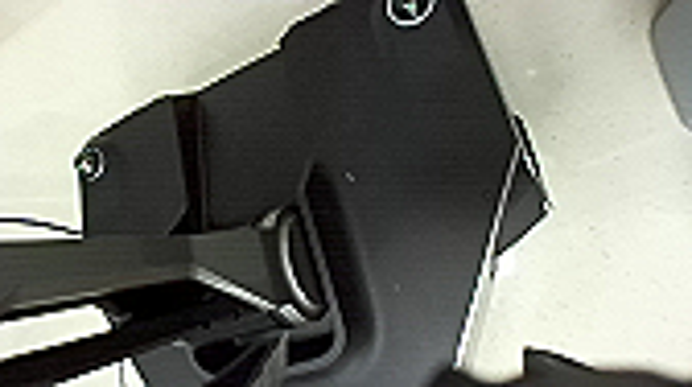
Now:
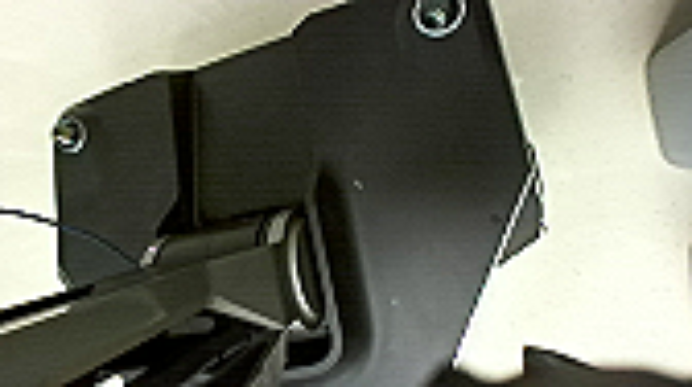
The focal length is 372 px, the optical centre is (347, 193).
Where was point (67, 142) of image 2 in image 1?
[90, 169]
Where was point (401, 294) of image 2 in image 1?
[401, 279]
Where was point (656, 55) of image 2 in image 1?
[659, 21]
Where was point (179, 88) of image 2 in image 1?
[185, 110]
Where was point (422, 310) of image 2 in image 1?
[422, 296]
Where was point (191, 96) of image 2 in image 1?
[196, 116]
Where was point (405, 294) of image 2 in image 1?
[405, 278]
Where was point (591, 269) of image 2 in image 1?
[619, 251]
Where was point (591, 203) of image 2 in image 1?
[610, 182]
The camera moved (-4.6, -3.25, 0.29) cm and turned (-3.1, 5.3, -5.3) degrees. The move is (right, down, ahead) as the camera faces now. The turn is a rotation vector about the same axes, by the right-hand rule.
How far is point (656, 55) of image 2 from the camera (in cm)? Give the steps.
In image 1: (659, 21)
Lens distortion: small
Corrected for the turn = (659, 21) rotated by (3.1, -5.3, 5.3) degrees = (625, 36)
Shift in x = 625 - 656 = -31 px
Pixels from centre = 625 - 347 = 278 px
Depth = (focal length * move right - pixels from centre * move ahead) / shift = (372 * (-4.6) - 278 * 0.29) / (-31) = (-1711.2 - 80.62) / (-31) = -1791.82 / (-31) = 57.8 cm
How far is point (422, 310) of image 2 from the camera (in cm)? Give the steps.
In image 1: (422, 296)
Lens distortion: small
Corrected for the turn = (422, 296) rotated by (3.1, -5.3, 5.3) degrees = (377, 278)
Shift in x = 377 - 422 = -45 px
Pixels from centre = 377 - 347 = 30 px
Depth = (focal length * move right - pixels from centre * move ahead) / shift = (372 * (-4.6) - 30 * 0.29) / (-45) = (-1711.2 - 8.7) / (-45) = -1719.9 / (-45) = 38.2 cm
